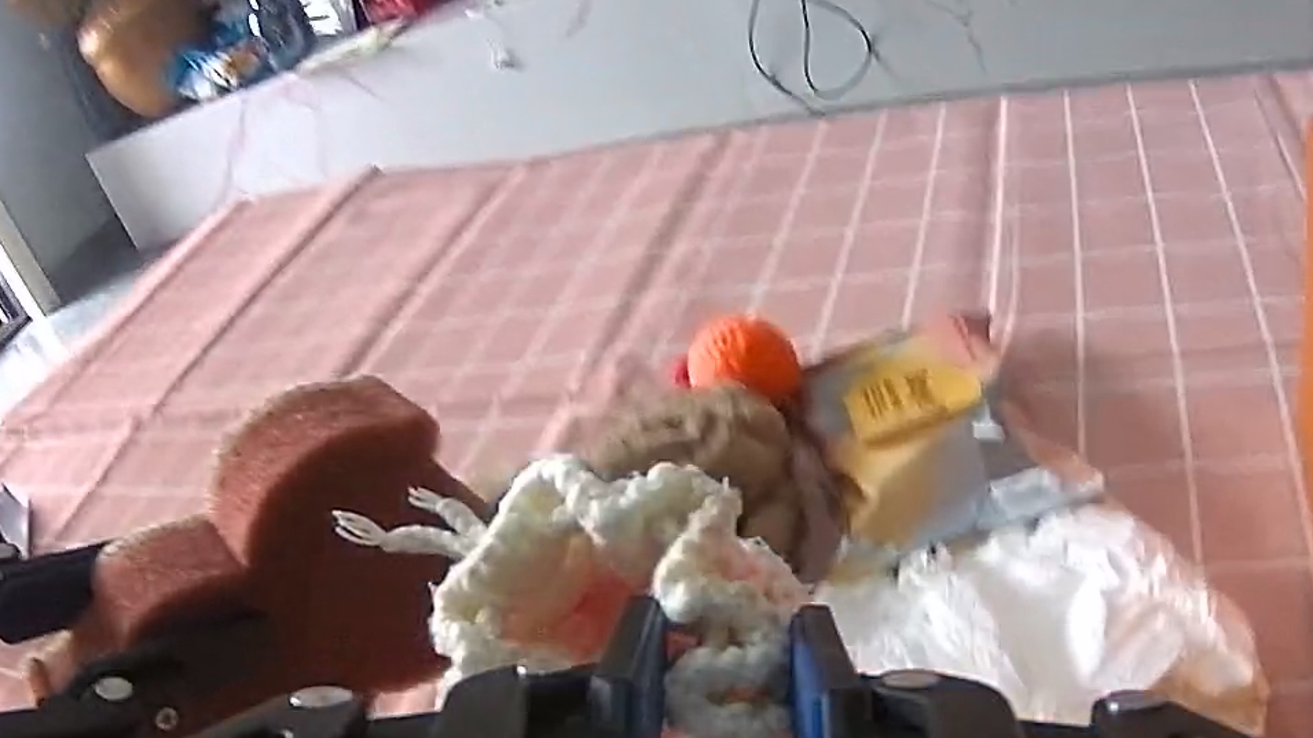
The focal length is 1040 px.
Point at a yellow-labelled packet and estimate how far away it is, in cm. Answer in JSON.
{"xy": [914, 406], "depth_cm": 36.0}
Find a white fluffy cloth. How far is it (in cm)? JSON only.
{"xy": [547, 564], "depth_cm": 15.0}
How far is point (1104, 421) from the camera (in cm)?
36.4
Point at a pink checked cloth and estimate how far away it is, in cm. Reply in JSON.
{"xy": [609, 227], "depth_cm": 61.1}
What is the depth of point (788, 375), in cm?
39.5
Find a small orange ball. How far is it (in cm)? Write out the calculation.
Location: (740, 353)
Edges: (690, 343), (804, 370)
Span in pixels = √((804 − 690)² + (370 − 343)²) = 117 px
Actual span ≈ 4.5 cm
Distance from the camera = focal length × actual span ÷ span in pixels = 1040 × 4.5 ÷ 117 = 40.0 cm
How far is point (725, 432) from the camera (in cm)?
34.2
